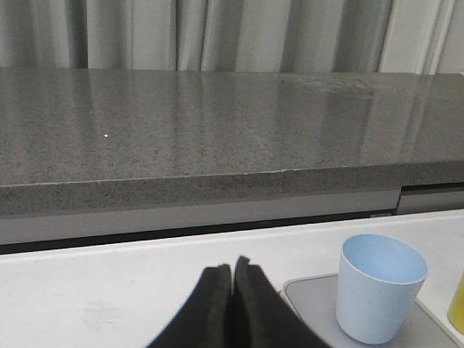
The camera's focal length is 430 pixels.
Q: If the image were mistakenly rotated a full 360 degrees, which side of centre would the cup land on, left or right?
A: right
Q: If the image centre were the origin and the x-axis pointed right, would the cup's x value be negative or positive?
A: positive
